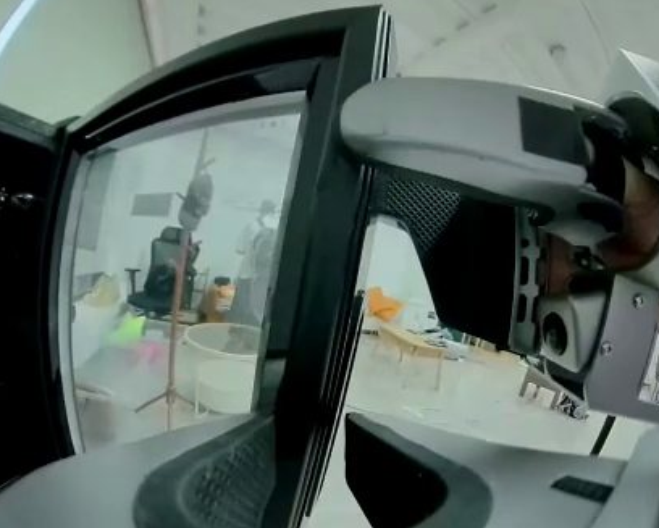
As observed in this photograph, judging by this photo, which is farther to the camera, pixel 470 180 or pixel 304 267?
pixel 304 267

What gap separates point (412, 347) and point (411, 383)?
0.491 metres

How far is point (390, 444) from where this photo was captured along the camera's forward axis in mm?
66

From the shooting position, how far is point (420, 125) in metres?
0.064

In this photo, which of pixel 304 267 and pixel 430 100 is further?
pixel 304 267

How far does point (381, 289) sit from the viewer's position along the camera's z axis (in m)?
4.386

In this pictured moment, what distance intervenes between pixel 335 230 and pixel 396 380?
2.761 m

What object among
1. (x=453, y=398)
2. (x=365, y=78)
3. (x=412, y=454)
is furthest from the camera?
(x=453, y=398)

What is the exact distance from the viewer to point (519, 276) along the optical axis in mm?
116

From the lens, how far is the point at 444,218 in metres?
0.140

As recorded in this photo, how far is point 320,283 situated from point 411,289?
4977 mm

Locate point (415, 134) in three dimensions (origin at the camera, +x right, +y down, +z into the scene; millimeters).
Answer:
(25, -37, 65)

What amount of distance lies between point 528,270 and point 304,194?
0.122 m

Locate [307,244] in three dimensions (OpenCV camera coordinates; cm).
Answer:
(-0.9, -0.8, 9.7)

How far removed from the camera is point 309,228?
0.333 ft

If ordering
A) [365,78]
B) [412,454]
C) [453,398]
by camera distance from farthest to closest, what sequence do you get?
[453,398] → [365,78] → [412,454]

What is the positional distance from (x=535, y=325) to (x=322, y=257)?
117 millimetres

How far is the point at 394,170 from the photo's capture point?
7.9 centimetres

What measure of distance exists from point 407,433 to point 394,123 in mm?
100

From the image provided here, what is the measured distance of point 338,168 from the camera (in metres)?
0.092

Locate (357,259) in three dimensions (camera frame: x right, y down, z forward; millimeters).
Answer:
(11, -2, 98)

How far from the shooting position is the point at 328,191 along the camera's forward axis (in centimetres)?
10.0
